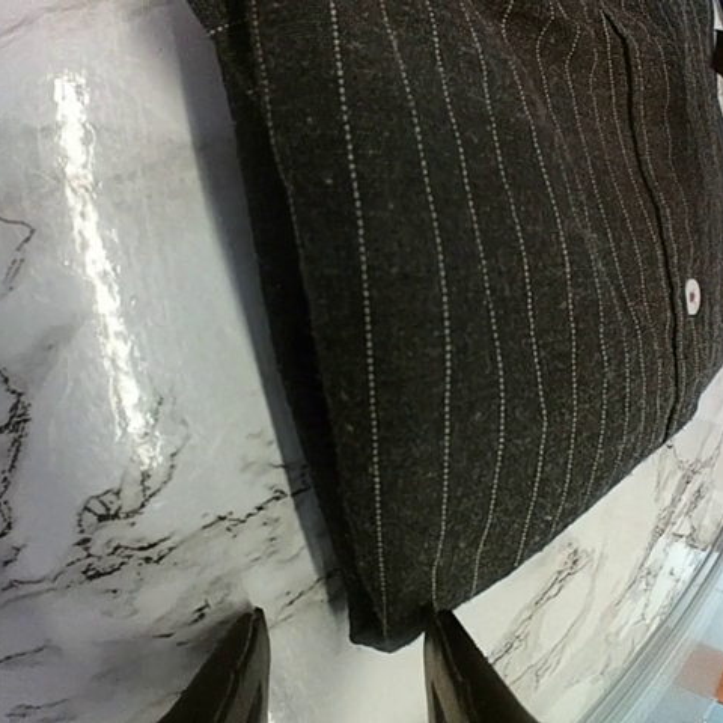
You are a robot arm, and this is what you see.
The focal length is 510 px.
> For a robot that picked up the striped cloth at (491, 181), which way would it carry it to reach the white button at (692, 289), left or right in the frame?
right
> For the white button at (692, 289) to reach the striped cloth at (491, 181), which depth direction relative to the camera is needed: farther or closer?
closer
